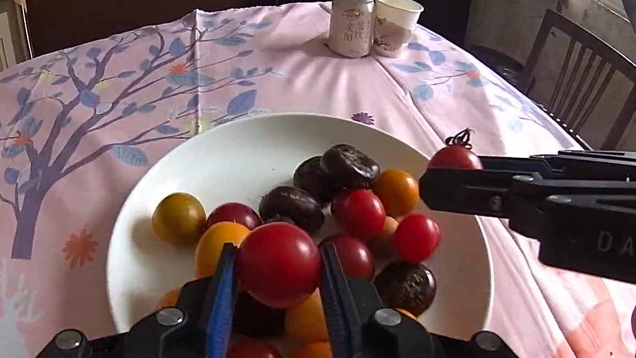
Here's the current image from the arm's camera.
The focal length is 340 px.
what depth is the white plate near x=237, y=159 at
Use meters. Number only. 0.28
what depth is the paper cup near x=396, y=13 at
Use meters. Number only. 0.42
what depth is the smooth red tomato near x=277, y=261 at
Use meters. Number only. 0.10
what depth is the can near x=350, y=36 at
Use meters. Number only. 0.44
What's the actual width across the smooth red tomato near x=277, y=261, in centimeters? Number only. 3
